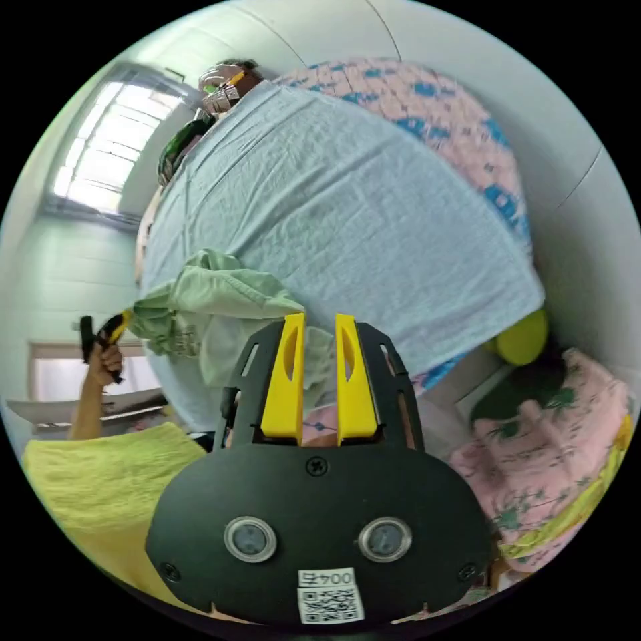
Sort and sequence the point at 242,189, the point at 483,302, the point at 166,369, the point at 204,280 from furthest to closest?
1. the point at 166,369
2. the point at 242,189
3. the point at 204,280
4. the point at 483,302

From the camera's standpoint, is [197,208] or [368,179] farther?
[197,208]

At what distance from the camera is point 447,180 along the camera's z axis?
0.668 ft

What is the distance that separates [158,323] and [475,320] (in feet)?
2.376

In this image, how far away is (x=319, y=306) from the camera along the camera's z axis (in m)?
0.307

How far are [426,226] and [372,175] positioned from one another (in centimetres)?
13.9

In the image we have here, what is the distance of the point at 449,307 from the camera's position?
219mm

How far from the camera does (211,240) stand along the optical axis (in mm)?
462

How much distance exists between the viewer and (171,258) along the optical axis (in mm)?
599

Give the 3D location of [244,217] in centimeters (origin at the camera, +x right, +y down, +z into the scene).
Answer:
(-18.5, -27.0, 40.0)

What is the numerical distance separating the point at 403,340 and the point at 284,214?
32.7 centimetres

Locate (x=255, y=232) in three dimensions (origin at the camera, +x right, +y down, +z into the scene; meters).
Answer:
(-0.140, -0.208, 0.374)

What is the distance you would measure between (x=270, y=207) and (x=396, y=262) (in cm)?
29.6

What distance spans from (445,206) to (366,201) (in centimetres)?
12.8

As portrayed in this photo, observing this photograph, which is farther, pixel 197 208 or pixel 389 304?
pixel 197 208

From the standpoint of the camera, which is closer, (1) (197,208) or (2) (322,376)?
(2) (322,376)

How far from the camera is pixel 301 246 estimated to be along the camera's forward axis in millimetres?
324

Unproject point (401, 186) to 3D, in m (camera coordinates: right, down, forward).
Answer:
(0.137, -0.229, 0.240)

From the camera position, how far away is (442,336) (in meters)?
0.224

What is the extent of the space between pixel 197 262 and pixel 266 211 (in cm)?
18.5

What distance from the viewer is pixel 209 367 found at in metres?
0.348

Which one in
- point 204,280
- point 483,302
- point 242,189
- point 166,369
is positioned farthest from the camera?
point 166,369

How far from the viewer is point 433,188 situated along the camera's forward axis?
8.56 inches
